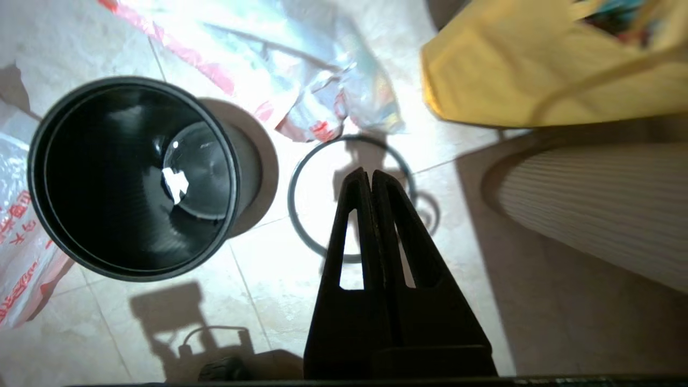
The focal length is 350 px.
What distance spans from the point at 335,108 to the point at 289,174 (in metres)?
0.19

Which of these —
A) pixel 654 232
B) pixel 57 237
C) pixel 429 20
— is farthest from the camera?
pixel 429 20

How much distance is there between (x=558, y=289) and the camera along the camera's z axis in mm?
718

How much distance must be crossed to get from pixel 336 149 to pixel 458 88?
0.823 feet

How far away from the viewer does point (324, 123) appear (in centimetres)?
52.2

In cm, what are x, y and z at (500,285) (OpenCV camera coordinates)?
(32.6, 19.2, 71.3)

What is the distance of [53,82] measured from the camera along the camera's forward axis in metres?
0.66

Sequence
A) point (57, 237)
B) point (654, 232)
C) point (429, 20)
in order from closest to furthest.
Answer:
point (654, 232), point (57, 237), point (429, 20)

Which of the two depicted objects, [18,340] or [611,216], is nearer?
[611,216]

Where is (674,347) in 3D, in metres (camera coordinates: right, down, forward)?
(0.720, 0.334, 0.734)

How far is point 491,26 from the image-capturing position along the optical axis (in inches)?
15.70

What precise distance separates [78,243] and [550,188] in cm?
62.7

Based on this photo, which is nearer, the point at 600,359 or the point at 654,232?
the point at 654,232

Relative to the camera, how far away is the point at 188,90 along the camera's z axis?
2.156 feet

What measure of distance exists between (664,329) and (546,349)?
0.853 feet

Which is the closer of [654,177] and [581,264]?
[654,177]

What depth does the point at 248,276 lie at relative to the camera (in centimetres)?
70.1

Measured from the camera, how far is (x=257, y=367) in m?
0.72

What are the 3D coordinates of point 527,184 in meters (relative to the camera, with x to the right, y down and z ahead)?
(0.280, -0.015, 0.523)

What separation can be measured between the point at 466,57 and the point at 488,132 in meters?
0.24

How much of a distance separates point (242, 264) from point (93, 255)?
11.70 inches

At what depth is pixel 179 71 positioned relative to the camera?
0.66 metres

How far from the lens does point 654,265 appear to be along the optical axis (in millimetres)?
328
